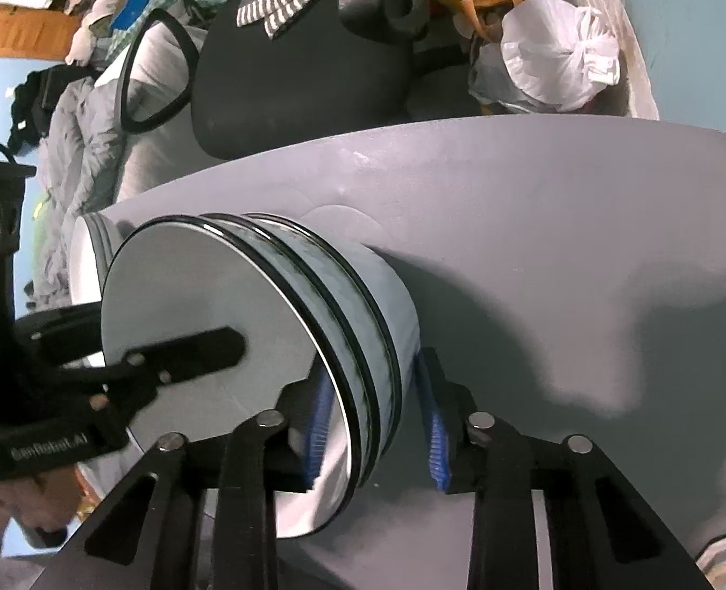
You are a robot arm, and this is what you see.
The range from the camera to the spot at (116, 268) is 9.4 cm.
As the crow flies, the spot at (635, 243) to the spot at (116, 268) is 19.7 cm.
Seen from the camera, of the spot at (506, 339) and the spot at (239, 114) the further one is the spot at (239, 114).
